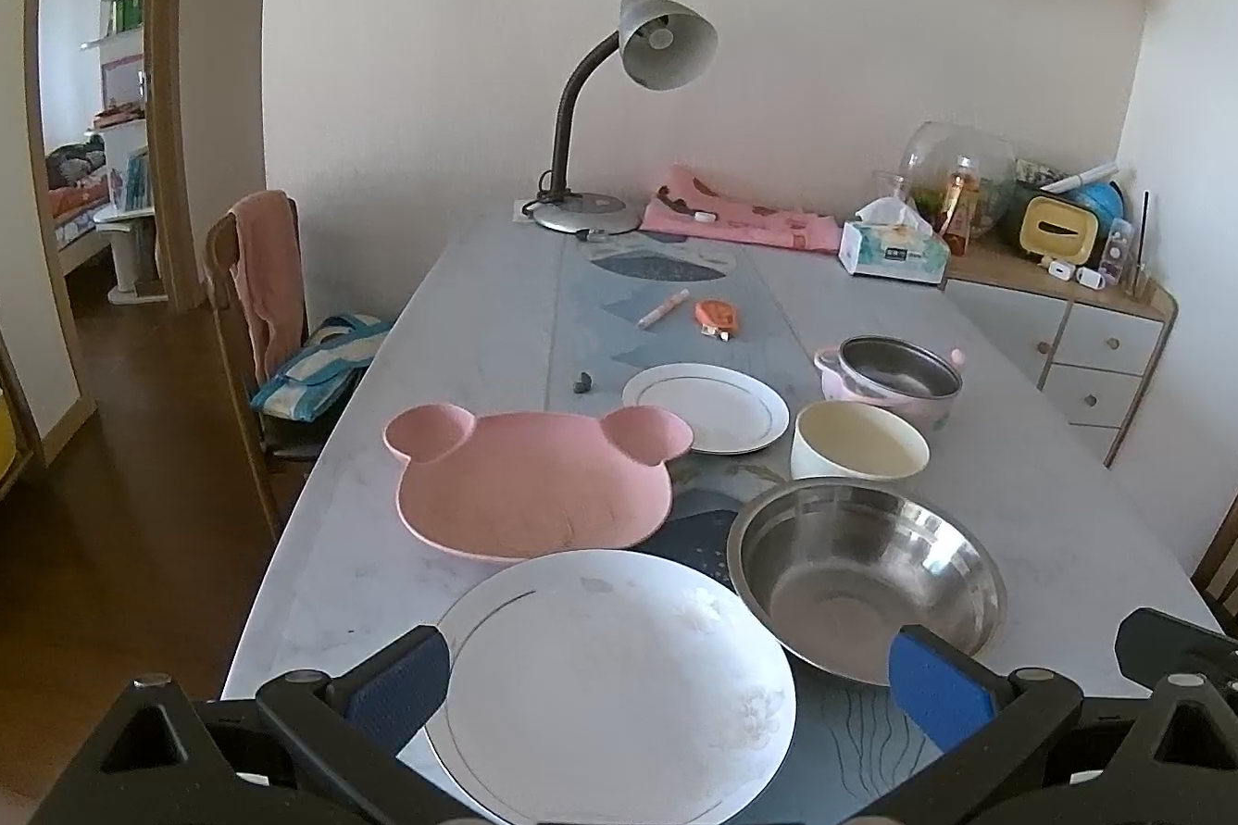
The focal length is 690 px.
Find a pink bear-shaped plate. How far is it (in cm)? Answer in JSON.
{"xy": [531, 484], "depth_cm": 52.4}
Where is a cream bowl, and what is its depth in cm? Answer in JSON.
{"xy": [859, 447], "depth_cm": 57.8}
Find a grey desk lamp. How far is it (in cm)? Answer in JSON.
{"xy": [651, 81], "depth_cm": 88.4}
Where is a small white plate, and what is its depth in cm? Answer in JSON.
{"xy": [706, 407], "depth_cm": 65.6}
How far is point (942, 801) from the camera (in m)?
0.064
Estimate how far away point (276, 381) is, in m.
1.041
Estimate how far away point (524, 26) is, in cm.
106.4
